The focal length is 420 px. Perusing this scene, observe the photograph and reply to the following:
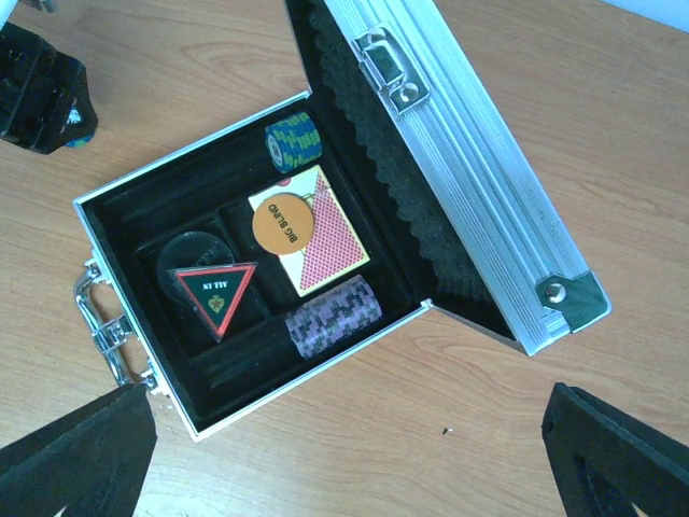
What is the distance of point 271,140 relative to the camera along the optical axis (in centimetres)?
34.0

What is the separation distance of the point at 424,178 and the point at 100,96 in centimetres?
34.3

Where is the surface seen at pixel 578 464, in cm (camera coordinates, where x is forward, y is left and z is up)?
(8.1, -4.6, -4.0)

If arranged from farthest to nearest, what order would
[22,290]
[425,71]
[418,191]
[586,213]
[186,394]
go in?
[586,213] > [22,290] > [186,394] > [418,191] > [425,71]

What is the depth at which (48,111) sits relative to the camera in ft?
0.879

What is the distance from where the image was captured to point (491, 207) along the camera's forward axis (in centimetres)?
13.4

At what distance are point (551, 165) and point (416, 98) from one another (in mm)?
323

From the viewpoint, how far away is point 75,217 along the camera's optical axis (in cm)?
34.8

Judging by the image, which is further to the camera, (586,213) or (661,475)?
(586,213)

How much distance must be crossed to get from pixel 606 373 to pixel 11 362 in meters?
0.507

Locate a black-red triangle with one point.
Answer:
[215, 293]

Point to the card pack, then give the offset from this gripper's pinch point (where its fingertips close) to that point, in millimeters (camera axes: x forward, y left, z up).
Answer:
(327, 247), offset (246, 15, 42)

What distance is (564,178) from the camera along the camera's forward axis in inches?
15.83

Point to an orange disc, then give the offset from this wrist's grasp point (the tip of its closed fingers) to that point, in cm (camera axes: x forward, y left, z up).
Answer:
[281, 223], offset (24.1, 5.2, 6.1)

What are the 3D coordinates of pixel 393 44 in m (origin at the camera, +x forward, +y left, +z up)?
(0.135, -0.016, 0.069)

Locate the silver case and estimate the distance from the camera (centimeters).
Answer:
(453, 162), 13.4 centimeters

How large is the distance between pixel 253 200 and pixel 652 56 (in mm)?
431

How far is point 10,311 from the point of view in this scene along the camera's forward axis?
334 millimetres

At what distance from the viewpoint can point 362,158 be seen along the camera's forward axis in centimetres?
33.4

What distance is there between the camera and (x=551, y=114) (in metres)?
0.408

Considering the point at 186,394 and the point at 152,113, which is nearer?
the point at 186,394
